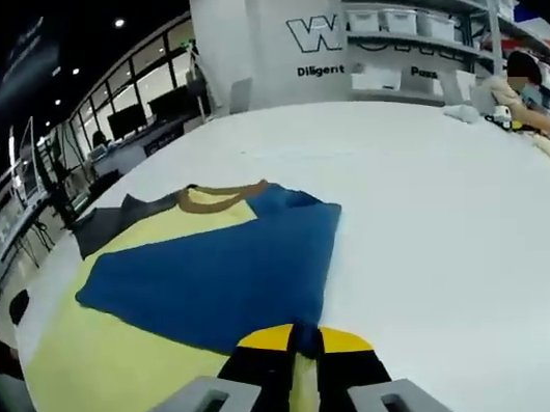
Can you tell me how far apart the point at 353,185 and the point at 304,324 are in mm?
184

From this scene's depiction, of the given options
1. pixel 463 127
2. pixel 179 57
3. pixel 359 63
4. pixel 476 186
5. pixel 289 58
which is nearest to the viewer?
pixel 476 186

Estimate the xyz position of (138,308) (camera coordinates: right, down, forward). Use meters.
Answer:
(-0.125, 0.086, 0.152)

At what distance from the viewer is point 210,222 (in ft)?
0.783

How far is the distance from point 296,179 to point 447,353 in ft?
0.843

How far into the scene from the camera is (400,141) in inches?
13.87

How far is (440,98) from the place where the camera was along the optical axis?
4.314 feet

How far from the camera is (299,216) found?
0.200m

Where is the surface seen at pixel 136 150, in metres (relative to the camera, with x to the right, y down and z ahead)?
(-1.365, -0.566, 1.800)

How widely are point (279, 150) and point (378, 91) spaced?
161.6cm

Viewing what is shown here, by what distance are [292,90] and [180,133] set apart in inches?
53.18

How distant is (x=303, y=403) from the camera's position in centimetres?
7.9

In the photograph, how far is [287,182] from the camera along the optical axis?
0.941ft

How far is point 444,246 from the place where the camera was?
14.5 centimetres

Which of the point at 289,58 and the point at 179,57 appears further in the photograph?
the point at 179,57

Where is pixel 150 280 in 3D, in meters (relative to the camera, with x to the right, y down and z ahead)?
(-0.121, 0.068, 0.178)

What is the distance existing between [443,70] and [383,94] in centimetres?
115.7

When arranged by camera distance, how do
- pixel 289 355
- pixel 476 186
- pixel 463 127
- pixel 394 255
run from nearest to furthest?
pixel 289 355 → pixel 394 255 → pixel 476 186 → pixel 463 127

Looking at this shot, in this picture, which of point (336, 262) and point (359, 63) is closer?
point (336, 262)

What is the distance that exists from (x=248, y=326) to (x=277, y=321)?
0.79 inches

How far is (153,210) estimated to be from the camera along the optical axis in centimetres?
30.1

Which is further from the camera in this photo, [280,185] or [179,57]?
[179,57]

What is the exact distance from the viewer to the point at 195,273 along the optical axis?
0.572ft
